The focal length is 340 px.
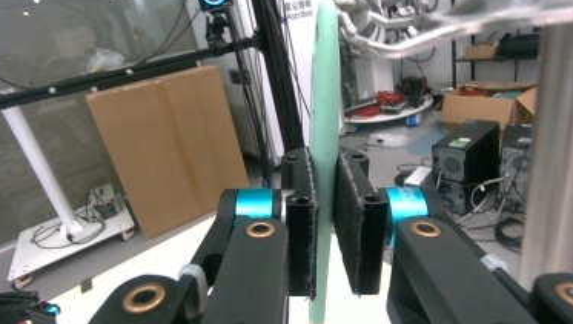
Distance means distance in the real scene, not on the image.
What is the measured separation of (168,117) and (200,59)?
0.719 meters

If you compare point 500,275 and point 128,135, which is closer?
point 500,275

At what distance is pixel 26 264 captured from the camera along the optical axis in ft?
6.166

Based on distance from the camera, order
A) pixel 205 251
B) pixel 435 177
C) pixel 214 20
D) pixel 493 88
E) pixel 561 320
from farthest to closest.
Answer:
pixel 493 88 → pixel 435 177 → pixel 214 20 → pixel 205 251 → pixel 561 320

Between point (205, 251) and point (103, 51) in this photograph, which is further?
point (103, 51)

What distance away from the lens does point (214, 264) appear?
72mm

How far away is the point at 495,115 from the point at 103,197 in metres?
2.733

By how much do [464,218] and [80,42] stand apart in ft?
8.603

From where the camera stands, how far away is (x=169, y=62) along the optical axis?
1.254 metres

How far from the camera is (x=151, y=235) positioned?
2061 millimetres

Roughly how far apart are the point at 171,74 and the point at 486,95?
2173 millimetres

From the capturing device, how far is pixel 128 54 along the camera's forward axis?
96.65 inches

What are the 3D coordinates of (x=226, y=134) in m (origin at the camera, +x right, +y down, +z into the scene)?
(-0.384, -0.177, 2.146)

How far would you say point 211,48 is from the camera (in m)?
1.314

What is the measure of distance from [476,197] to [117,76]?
1667mm

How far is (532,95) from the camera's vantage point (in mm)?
2177

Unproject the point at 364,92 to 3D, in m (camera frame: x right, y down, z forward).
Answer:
(0.765, -0.675, 3.262)

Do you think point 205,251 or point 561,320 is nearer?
point 561,320

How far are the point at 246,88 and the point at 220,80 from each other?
62.6cm

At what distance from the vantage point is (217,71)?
2.023 metres

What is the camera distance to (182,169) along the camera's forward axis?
2.046 m

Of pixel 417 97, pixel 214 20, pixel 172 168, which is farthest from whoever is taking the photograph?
pixel 417 97

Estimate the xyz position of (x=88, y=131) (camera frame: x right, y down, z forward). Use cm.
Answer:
(-138.7, -21.5, 232.9)
